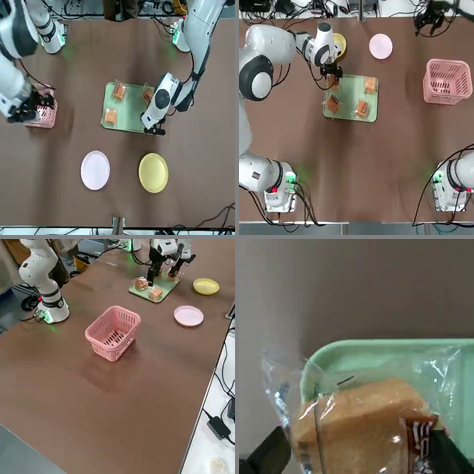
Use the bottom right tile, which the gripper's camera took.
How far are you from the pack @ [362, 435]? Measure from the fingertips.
Roughly 2.9 centimeters.

